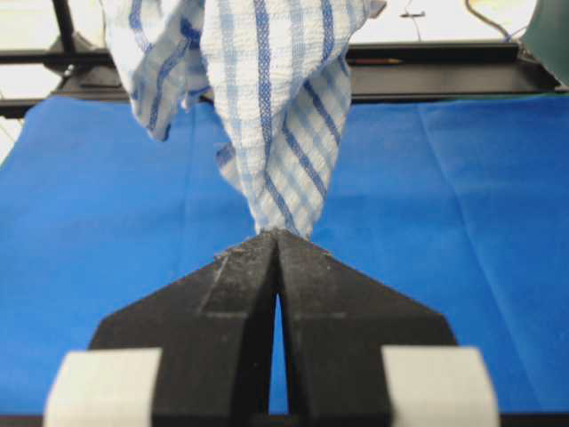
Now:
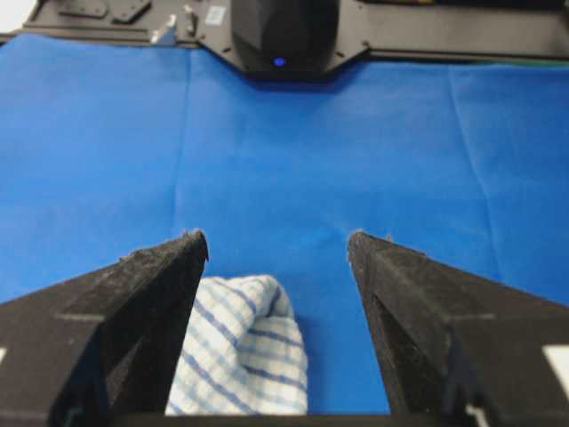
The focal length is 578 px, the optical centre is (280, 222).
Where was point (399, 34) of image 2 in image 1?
[375, 85]
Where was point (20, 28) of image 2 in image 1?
[49, 94]
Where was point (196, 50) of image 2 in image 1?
[199, 103]
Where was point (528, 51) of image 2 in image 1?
[488, 90]
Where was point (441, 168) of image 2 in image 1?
[417, 179]
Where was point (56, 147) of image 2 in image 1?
[81, 180]
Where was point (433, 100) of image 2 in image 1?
[407, 129]
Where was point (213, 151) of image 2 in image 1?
[218, 176]
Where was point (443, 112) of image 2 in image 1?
[416, 138]
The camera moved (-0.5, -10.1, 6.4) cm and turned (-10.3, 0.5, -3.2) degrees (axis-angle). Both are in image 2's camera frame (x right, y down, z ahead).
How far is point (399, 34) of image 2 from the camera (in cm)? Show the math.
In image 1: (375, 85)
Lens distortion: small
Corrected for the turn = (375, 85) rotated by (10.3, -0.5, 3.2) degrees = (386, -25)
Parallax in y = -25 - 34 = -59 px
Pixels from centre = -25 - 222 = -247 px
Depth = (focal length * move down - pixels from centre * move ahead) / parallax = (578 * (-10.1) - (-247) * 6.4) / (-59) = (-5837.8 - (-1580.8)) / (-59) = -4257 / (-59) = 72.2 cm
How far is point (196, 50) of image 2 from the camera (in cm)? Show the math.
In image 1: (199, 103)
Lens distortion: small
Corrected for the turn = (199, 103) rotated by (10.3, -0.5, 3.2) degrees = (199, -16)
Parallax in y = -16 - 50 = -66 px
Pixels from centre = -16 - 222 = -238 px
Depth = (focal length * move down - pixels from centre * move ahead) / parallax = (578 * (-10.1) - (-238) * 6.4) / (-66) = (-5837.8 - (-1523.2)) / (-66) = -4314.6 / (-66) = 65.4 cm
